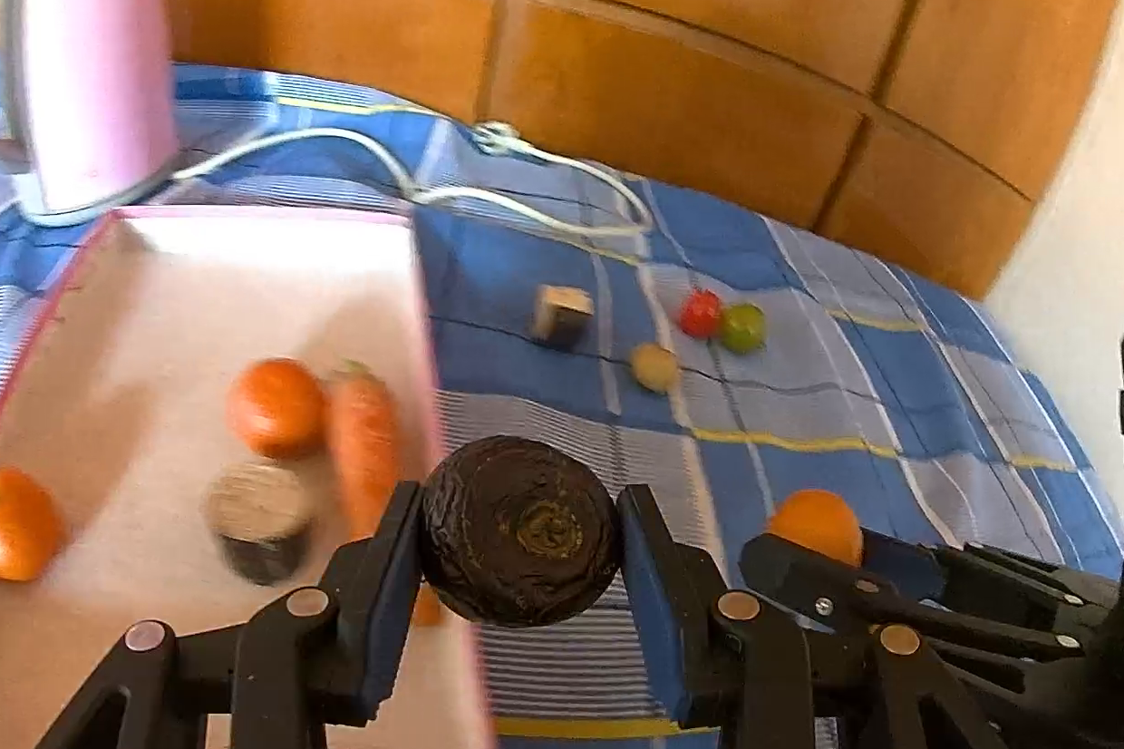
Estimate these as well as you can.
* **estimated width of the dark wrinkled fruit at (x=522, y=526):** 3.9 cm
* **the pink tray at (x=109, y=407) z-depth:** 19.8 cm
